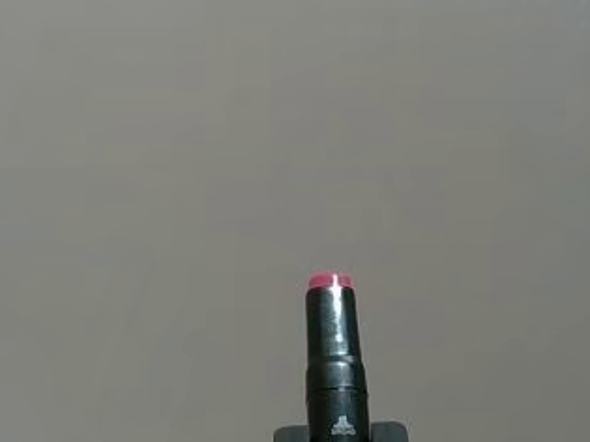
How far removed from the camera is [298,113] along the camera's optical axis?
32.1cm

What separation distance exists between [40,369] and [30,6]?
0.188 meters

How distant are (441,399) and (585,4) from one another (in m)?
0.158

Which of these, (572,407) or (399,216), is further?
(399,216)

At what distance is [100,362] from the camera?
0.354m

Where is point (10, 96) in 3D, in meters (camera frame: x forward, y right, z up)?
(0.393, -0.149, 0.065)

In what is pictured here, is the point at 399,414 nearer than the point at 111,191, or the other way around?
the point at 399,414

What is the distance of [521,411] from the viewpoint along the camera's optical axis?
26.7cm

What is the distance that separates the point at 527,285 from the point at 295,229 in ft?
0.326

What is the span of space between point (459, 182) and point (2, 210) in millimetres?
239

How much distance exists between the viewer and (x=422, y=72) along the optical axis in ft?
0.977

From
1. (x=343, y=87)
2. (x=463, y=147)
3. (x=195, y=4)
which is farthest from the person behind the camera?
(x=195, y=4)

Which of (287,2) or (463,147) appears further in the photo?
(287,2)

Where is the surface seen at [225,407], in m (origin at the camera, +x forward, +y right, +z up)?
(0.322, -0.030, -0.082)

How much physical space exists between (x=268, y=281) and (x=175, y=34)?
5.03 inches

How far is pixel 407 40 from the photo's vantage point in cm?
30.2

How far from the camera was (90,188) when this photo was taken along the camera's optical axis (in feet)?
1.201

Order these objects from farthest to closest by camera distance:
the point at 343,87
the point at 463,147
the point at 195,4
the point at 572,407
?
1. the point at 195,4
2. the point at 343,87
3. the point at 463,147
4. the point at 572,407

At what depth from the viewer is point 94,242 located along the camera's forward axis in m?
0.363

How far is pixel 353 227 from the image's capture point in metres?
0.305

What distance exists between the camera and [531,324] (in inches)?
10.59

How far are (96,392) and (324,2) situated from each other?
209mm

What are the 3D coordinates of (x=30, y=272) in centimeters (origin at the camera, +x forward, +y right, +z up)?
(37.8, -13.4, -2.6)
